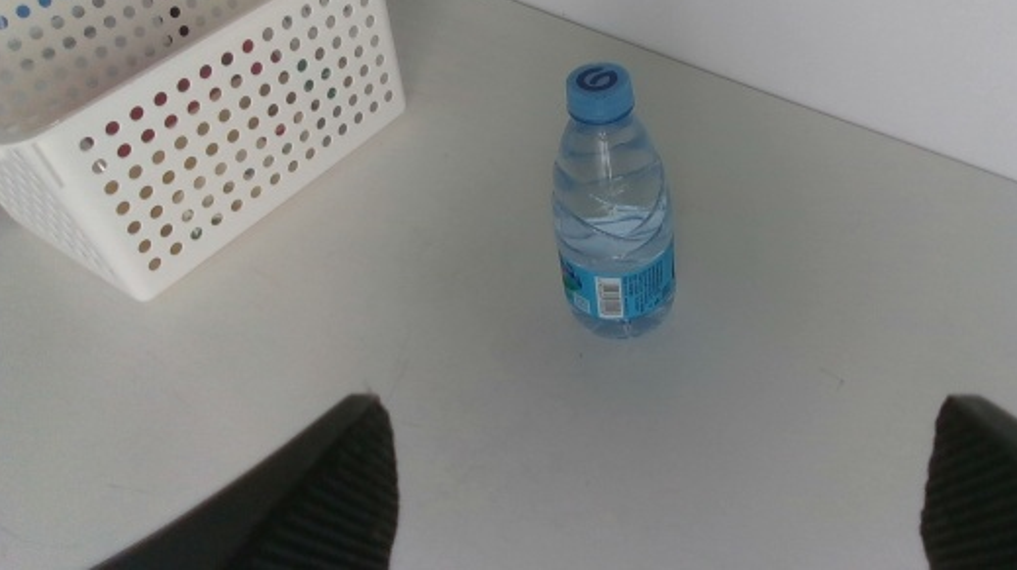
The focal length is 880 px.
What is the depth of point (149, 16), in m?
0.66
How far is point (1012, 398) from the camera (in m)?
0.48
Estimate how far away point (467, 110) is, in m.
0.69
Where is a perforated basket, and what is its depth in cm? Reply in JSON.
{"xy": [196, 69], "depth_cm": 50.9}
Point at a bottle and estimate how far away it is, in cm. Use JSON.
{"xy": [610, 189], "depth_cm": 43.9}
